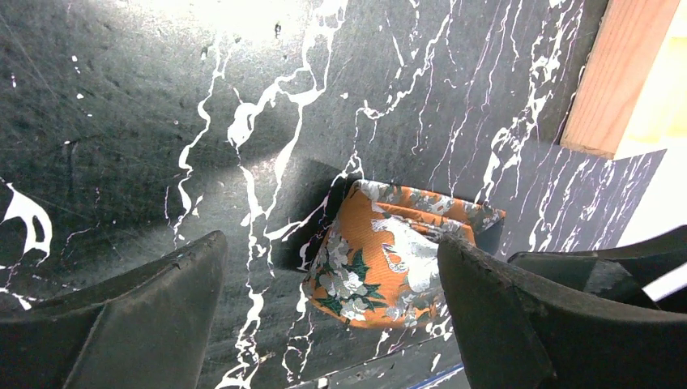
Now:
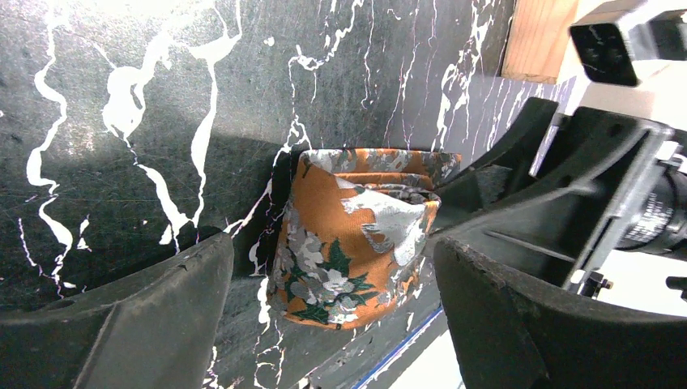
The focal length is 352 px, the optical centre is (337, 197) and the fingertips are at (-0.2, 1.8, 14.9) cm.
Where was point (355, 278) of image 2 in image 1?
[369, 285]
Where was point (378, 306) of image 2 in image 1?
[385, 317]
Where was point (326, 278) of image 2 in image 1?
[346, 277]
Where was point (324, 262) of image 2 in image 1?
[347, 265]
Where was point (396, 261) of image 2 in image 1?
[409, 285]
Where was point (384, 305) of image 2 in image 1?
[391, 319]
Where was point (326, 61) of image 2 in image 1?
[386, 114]
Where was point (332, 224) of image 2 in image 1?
[360, 235]
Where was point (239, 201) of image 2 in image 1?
[300, 207]
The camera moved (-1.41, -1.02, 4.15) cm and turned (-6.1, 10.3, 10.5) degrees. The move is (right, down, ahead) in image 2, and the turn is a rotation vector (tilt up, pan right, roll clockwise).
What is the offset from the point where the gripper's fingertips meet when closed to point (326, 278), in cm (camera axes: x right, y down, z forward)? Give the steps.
Match in image 1: (346, 277)
Lens distortion: small
Without the rotation = (346, 277) rotated by (6.1, -10.3, -10.5) degrees = (294, 242)
Disparity in y = 242 - 278 = -36 px
Pixels from centre = 242 - 197 = 45 px
Depth = (focal length × move down - pixels from centre × move ahead) / disparity = (352 × (-1.02) - 45 × 4.15) / (-36) = (-359.04 - 186.75) / (-36) = -545.79 / (-36) = 15.2 cm
Right of the camera = (x - centre x) × depth / focal length = (326 - 337) × 15.2 / 352 = -0.5 cm
Down from the camera = (y - centre y) × depth / focal length = (278 - 197) × 15.2 / 352 = 3.5 cm
Offset = (right, down, depth) - fingertips = (-0.5, 3.5, 15.2) - (-0.2, 1.8, 14.9) = (-0.3, 1.7, 0.3) cm
Would closing now pinch that exact spot? maybe
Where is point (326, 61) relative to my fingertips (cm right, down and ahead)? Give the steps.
Match in image 1: (386, 114)
Lens distortion: small
Without the rotation = (386, 114) rotated by (6.1, -10.3, -10.5) degrees = (303, 72)
Disparity in x = 303 - 326 = -23 px
Pixels from centre = 303 - 337 = -34 px
Depth = (focal length × move right - pixels from centre × move ahead) / disparity = (352 × (-1.41) - (-34) × 4.15) / (-23) = (-496.32 - (-141.1)) / (-23) = -355.22 / (-23) = 15.4 cm
Right of the camera = (x - centre x) × depth / focal length = (326 - 337) × 15.4 / 352 = -0.5 cm
Down from the camera = (y - centre y) × depth / focal length = (61 - 197) × 15.4 / 352 = -6.0 cm
Offset = (right, down, depth) - fingertips = (-0.5, -6.0, 15.4) - (-0.2, 1.8, 14.9) = (-0.3, -7.8, 0.5) cm
Would closing now pinch that exact spot? no
